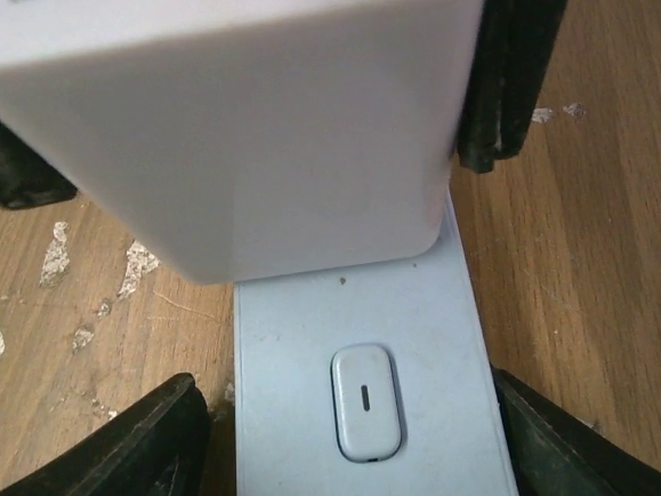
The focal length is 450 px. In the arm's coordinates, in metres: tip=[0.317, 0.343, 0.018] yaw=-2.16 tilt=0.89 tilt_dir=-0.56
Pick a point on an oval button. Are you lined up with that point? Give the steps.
Oval button: pixel (367, 402)
Where the gripper would land, going straight down: (340, 397)
Error right in the image ≈ 0.005 m
Error up in the image ≈ -0.004 m
Image right, in the arm's axes = (cos(yaw), sin(yaw)) = (cos(-2.16), sin(-2.16)) = (-0.556, -0.831)
Image up, in the arm's axes = (-sin(yaw), cos(yaw)) = (0.831, -0.556)
Move = error right * image right + error up * image up = 0.005 * (-0.556, -0.831) + (-0.004) * (0.831, -0.556) = (-0.006, -0.002) m
Goal = tip + move = (0.317, 0.343) + (-0.006, -0.002) = (0.311, 0.341) m
Length of the move = sqrt((-0.006)^2 + (-0.002)^2) = 0.006 m
Lined up (within 0.02 m)? 0.006 < 0.02, so yes
